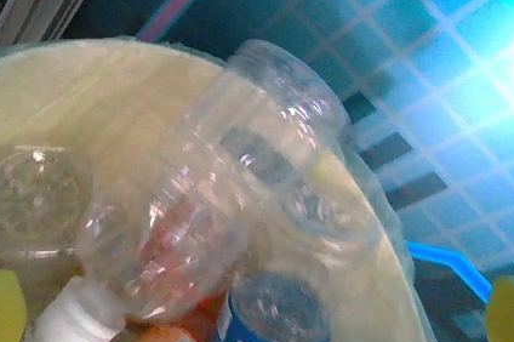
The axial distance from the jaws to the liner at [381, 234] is 0.14 meters.
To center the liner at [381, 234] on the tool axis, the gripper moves 0.07 meters to the right and 0.10 meters down.
